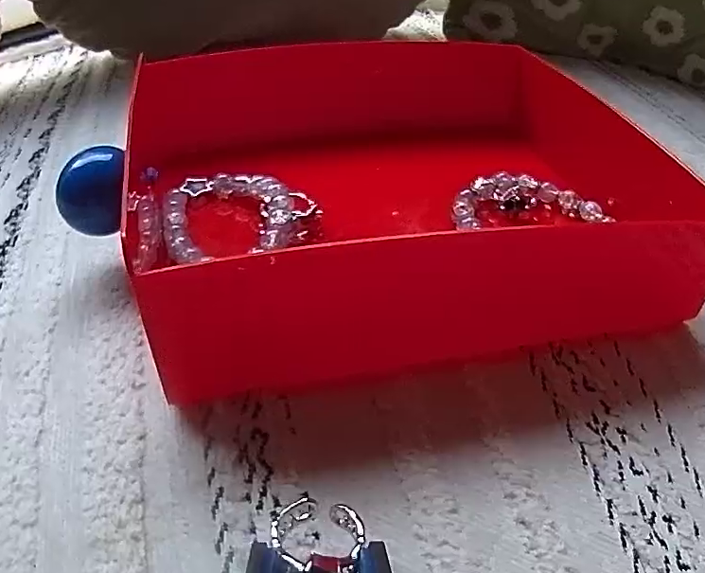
**Which lies at a shorter distance from the camera: the surface at column 19, row 536 or the surface at column 643, row 365?
1) the surface at column 19, row 536 2) the surface at column 643, row 365**
1) the surface at column 19, row 536

**Estimate depth: the surface at column 27, row 258.
1) 229 mm 2) 492 mm 3) 106 mm**
1) 229 mm

**Say how far the surface at column 19, row 536 is from the surface at column 27, row 258.
1) 280 mm 2) 197 mm 3) 138 mm 4) 97 mm**
3) 138 mm

**i need the depth for the surface at column 455, row 436
1) 164 mm 2) 68 mm 3) 106 mm 4) 44 mm**
1) 164 mm

**If you measured straight from the surface at column 695, row 331 to the surface at column 643, row 365 with a ruler, what would you get?
1) 40 mm 2) 86 mm**
1) 40 mm

